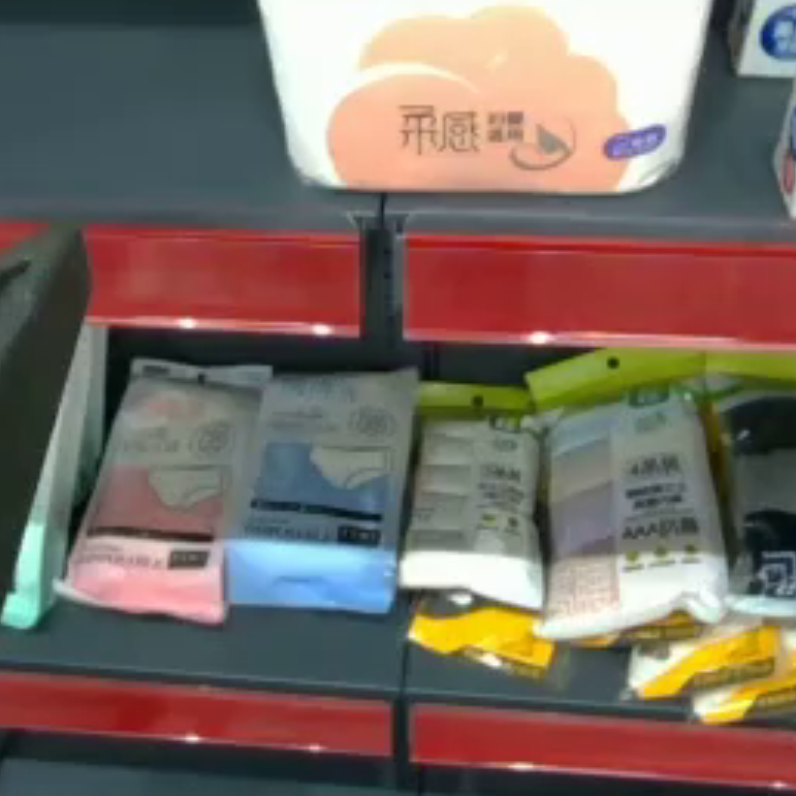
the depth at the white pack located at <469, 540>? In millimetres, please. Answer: 711mm
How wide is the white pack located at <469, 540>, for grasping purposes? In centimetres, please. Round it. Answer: 9cm
